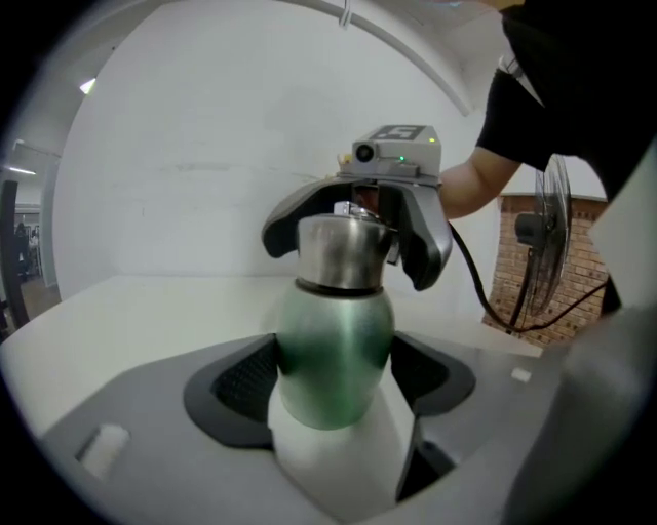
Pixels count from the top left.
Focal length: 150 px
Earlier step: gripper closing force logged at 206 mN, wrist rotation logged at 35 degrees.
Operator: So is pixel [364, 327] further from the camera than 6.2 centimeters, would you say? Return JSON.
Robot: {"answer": true}
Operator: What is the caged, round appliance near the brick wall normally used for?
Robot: It is used to blow air around to keep people cool.
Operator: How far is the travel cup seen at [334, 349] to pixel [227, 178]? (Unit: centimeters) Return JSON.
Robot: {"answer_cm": 44.4}
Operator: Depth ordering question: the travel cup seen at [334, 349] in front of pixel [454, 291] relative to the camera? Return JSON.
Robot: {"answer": true}
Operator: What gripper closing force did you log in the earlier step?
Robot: 206 mN
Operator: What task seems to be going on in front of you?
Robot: Two grippers seem to be handling a bottle together, one on its metal top and one around its body.
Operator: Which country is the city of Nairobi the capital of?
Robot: Nairobi is the capital of Kenya.
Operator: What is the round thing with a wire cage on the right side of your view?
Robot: An electric fan
